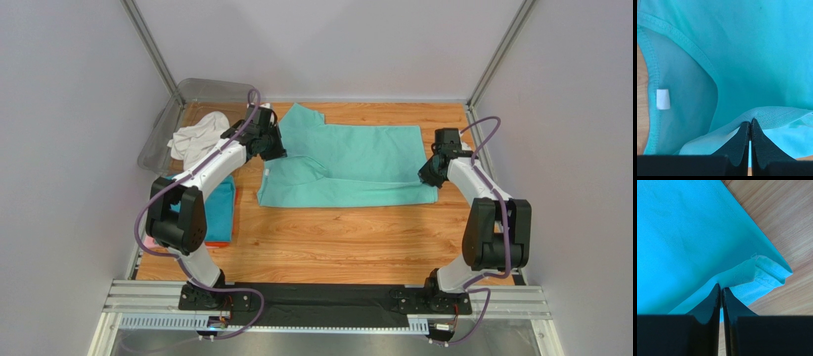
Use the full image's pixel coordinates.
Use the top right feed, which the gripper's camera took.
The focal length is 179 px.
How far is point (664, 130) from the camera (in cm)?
23.5
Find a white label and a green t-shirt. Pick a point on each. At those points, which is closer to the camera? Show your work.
White label: at (662, 99), depth ~ 21.5 cm
Green t-shirt: at (800, 53), depth ~ 29.2 cm
Compare the depths: 21.5 < 29.2
Closer to the camera: white label
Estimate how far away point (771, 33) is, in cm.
26.3
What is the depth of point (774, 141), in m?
0.311
